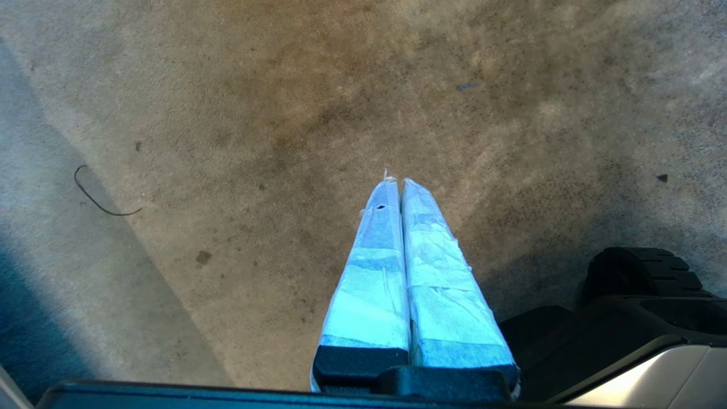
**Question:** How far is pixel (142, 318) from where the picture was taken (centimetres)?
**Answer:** 54.4

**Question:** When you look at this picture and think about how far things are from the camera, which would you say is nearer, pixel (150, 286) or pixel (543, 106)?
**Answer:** pixel (543, 106)

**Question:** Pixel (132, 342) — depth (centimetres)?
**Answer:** 55.4

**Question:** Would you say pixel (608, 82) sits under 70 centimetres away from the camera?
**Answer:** Yep.

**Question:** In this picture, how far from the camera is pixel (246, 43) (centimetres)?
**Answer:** 44.9

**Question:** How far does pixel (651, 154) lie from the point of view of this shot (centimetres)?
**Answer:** 46.9

